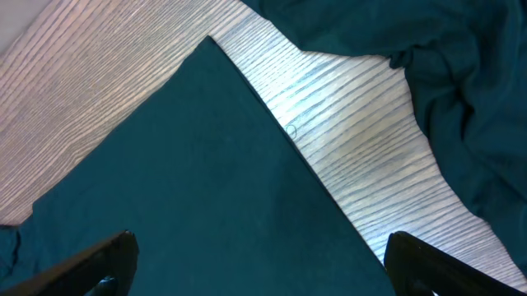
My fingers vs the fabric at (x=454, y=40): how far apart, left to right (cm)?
15.9 cm to the right
